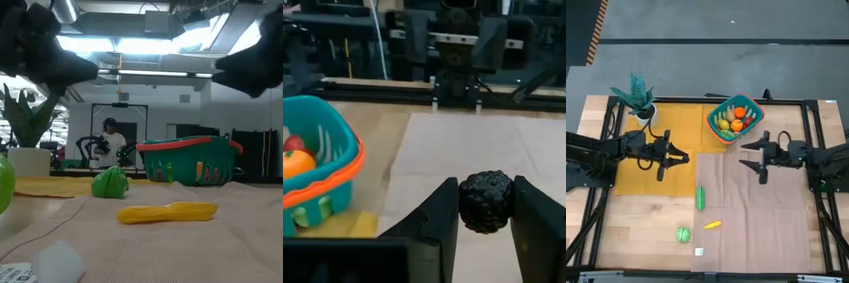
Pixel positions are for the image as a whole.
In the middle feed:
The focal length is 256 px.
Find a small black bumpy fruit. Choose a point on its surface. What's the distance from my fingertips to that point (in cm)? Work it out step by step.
Where the fingertips would meet: at (483, 189), depth ≈ 11.0 cm
Small black bumpy fruit: at (485, 201), depth ≈ 9.4 cm
Ahead = object depth - fingertip depth = 9.4 - 11.0 = -1.6 cm
Right of the fingertips ≈ -0.1 cm
Down from the fingertips ≈ 0.2 cm
Straight-line distance = √(ahead² + right² + down²) = √((-1.6)² + (-0.1)² + 0.2²) = 1.6 cm
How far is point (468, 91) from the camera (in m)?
0.640
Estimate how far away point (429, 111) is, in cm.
59.9
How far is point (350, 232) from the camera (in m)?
0.292
